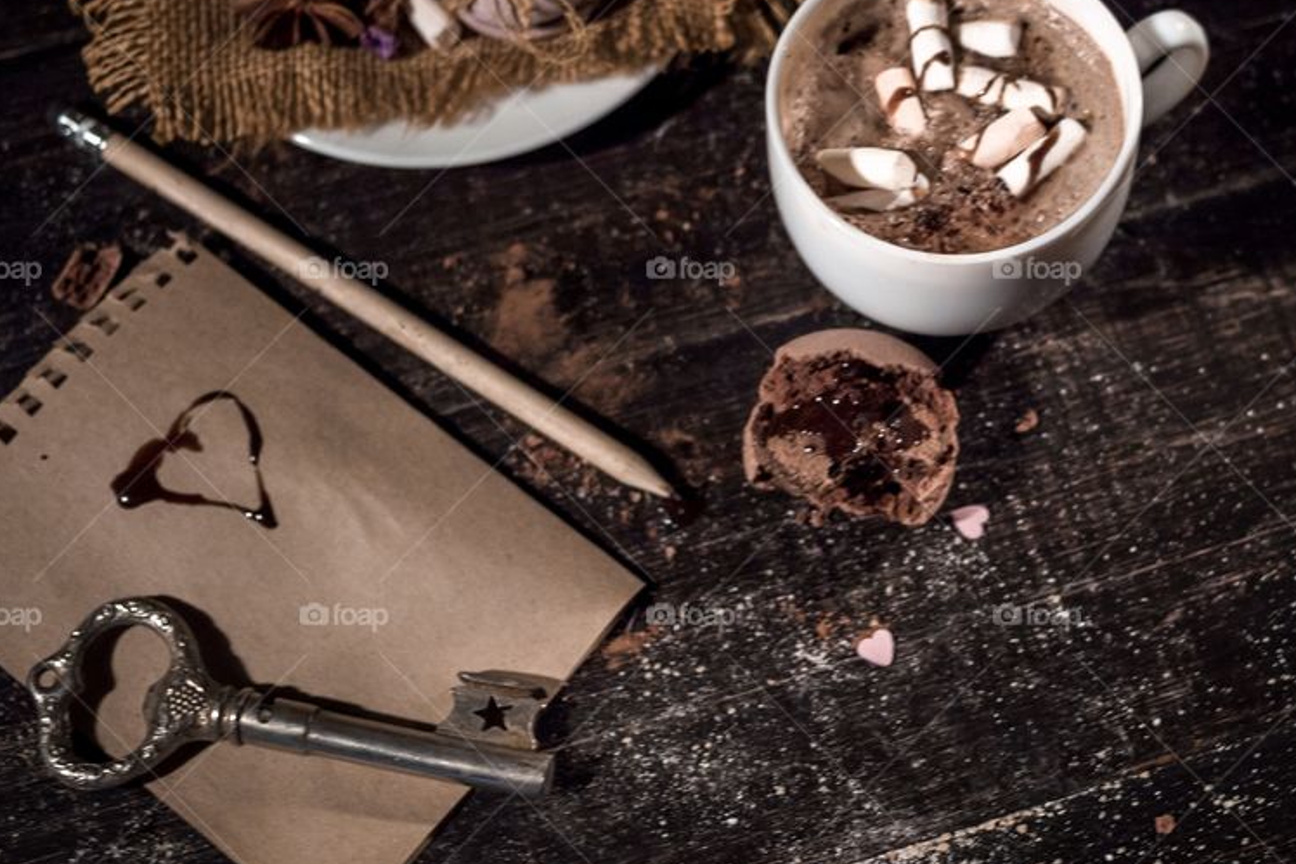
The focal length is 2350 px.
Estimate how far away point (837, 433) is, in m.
0.600
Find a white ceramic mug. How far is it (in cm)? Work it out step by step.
Position in the image: (995, 270)
Endpoints: (829, 288), (1179, 11)
Span in the image = √((1179 - 829)² + (288 - 11)²) = 446 px
Physical span ≈ 10.9 cm
Depth = focal length · physical span / span in the image = 2350 · 10.9 / 446 = 57.4 cm
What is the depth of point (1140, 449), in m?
0.625
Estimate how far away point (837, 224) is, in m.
0.557
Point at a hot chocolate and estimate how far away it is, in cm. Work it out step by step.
Position in the image: (953, 113)
Endpoints: (790, 113), (1120, 116)
Span in the image = √((1120 - 790)² + (116 - 113)²) = 330 px
Physical span ≈ 8.0 cm
Depth = focal length · physical span / span in the image = 2350 · 8.0 / 330 = 57.0 cm
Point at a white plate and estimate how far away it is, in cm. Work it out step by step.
Position in the image: (484, 128)
Endpoints: (300, 146), (654, 77)
Span in the image = √((654 - 300)² + (146 - 77)²) = 361 px
Physical span ≈ 9.5 cm
Depth = focal length · physical span / span in the image = 2350 · 9.5 / 361 = 61.8 cm
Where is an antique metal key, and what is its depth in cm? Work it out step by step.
Position in the image: (288, 722)
Endpoints: (28, 686), (548, 754)
Span in the image = √((548 - 28)² + (754 - 686)²) = 524 px
Physical span ≈ 13.2 cm
Depth = focal length · physical span / span in the image = 2350 · 13.2 / 524 = 59.2 cm
